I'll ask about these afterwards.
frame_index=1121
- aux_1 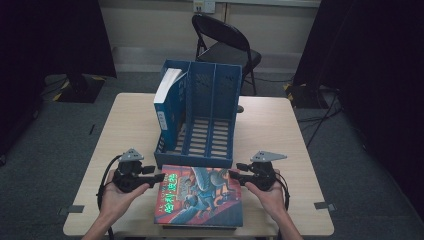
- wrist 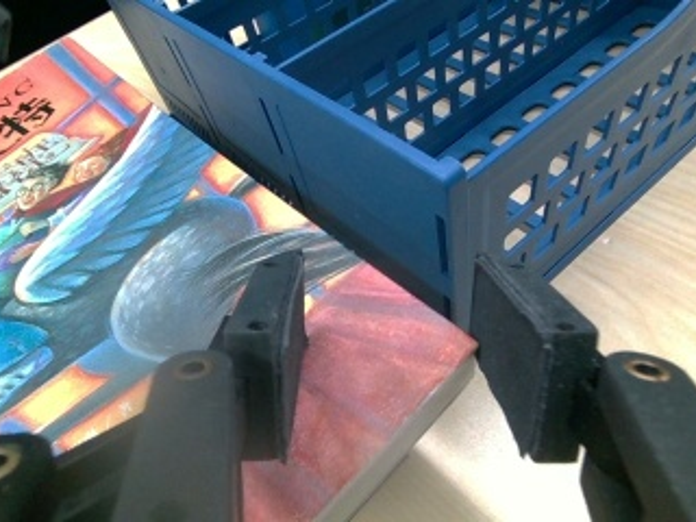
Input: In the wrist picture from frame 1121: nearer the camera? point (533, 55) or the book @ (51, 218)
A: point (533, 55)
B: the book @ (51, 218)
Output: B
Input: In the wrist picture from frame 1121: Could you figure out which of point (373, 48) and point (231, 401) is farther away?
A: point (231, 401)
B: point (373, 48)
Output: B
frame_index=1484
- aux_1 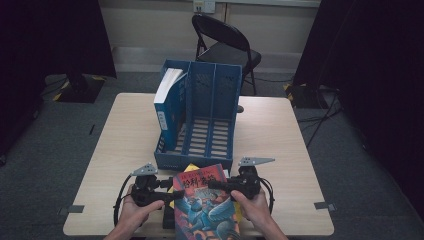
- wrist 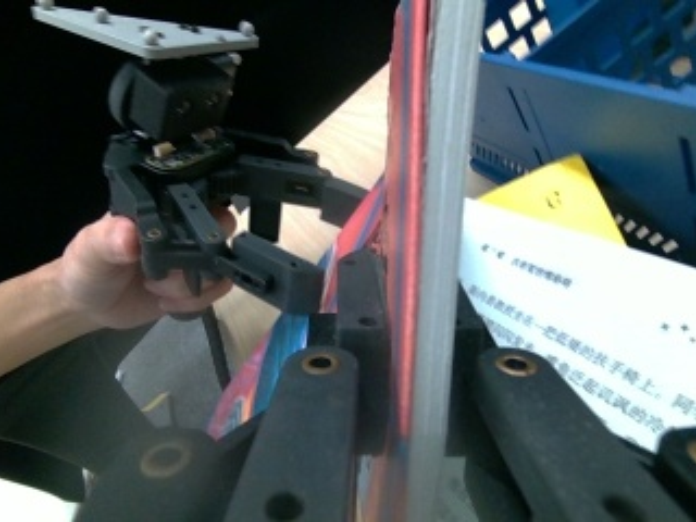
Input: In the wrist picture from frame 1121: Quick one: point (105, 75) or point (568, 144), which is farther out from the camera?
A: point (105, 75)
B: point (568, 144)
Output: A
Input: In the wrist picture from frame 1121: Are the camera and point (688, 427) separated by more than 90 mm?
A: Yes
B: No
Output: B
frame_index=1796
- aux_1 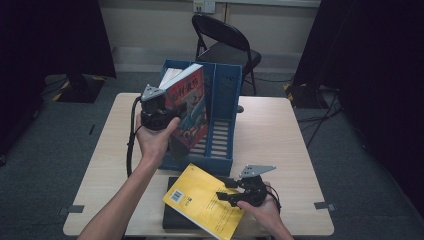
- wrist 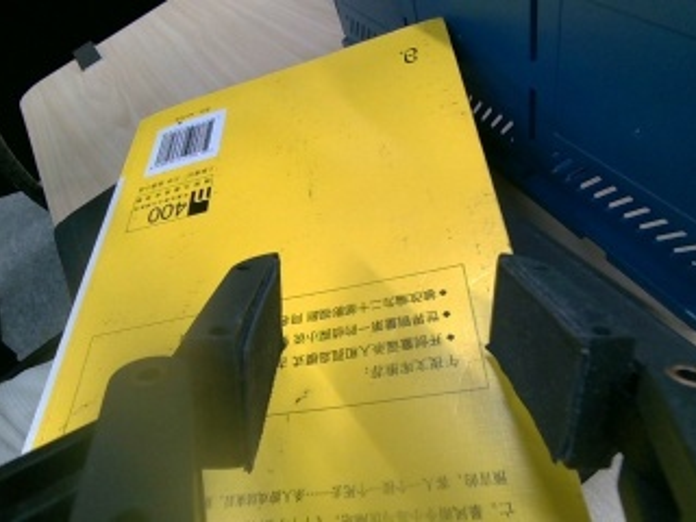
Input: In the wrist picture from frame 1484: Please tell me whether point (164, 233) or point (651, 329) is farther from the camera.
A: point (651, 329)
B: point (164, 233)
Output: B
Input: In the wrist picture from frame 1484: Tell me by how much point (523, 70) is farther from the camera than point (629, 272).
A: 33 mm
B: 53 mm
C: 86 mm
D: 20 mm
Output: B
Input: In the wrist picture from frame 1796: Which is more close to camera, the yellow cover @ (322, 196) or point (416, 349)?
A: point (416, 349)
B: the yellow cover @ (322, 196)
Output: A
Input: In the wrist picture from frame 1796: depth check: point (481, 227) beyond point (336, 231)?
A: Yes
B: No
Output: B
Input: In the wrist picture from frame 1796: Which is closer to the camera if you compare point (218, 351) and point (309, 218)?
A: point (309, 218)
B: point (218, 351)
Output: B
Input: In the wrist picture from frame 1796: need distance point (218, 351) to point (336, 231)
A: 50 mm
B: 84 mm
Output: B
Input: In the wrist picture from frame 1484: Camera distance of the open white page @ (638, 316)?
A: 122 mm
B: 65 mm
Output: A
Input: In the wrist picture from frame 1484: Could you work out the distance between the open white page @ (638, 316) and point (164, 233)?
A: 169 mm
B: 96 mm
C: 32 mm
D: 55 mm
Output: A
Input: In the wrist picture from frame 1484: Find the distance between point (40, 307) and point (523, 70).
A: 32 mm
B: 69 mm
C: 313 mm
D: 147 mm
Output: C
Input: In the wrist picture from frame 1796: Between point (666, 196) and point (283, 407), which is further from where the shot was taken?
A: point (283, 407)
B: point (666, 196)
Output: B
